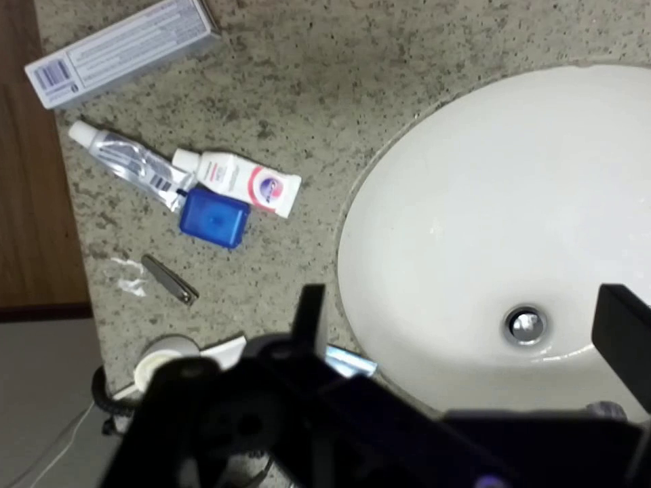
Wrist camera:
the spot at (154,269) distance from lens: 0.45 m
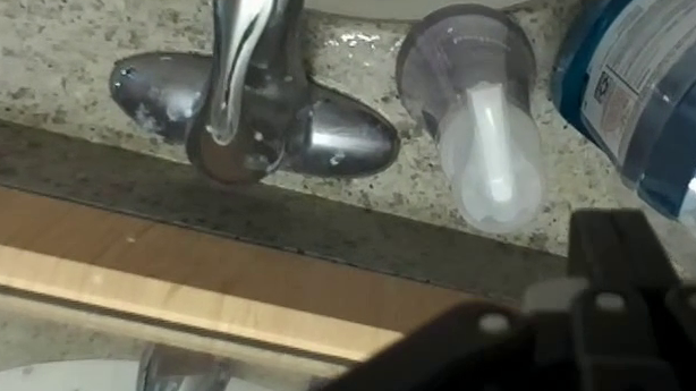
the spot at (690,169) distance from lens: 0.28 m
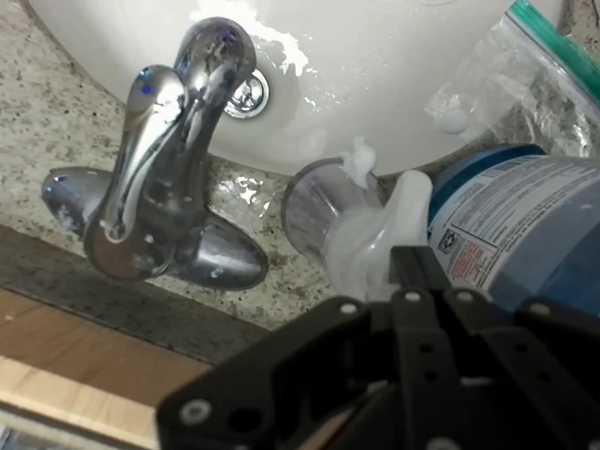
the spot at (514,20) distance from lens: 0.32 m
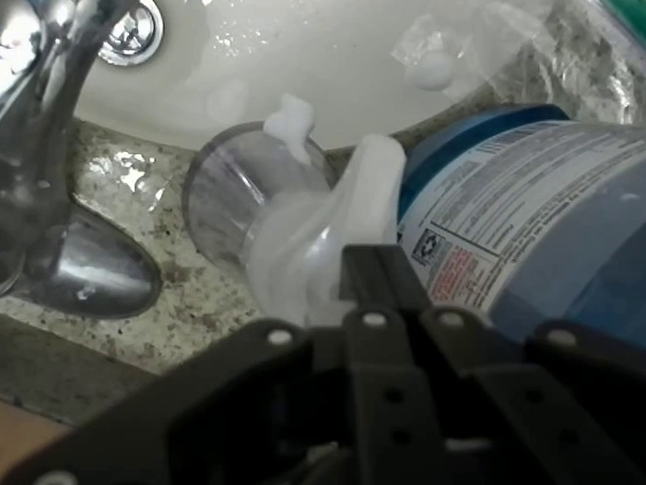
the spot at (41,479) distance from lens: 0.09 m
